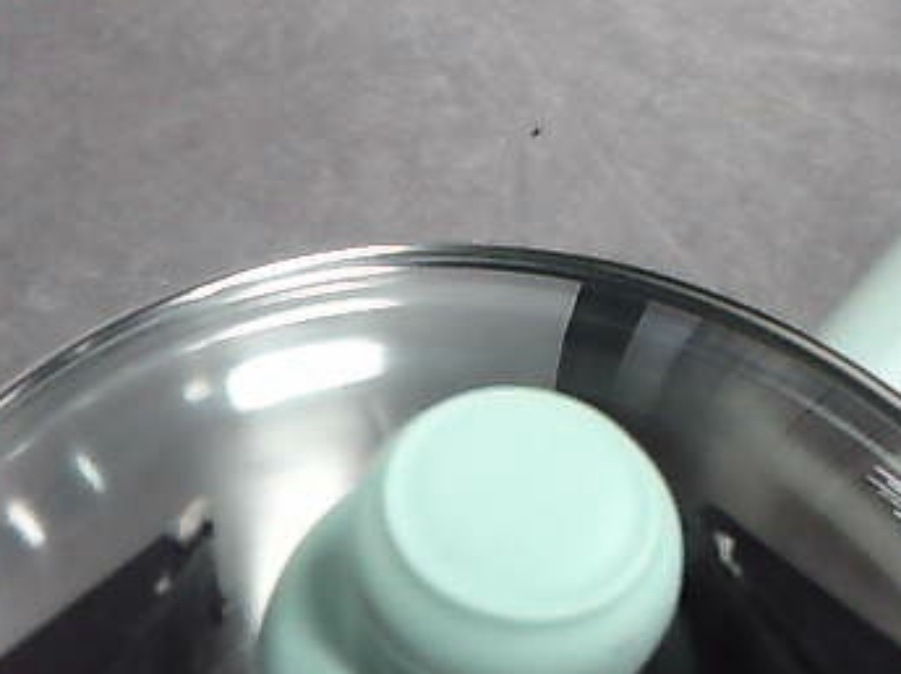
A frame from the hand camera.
finger-to-lid at 241,395 gap - 7 centimeters
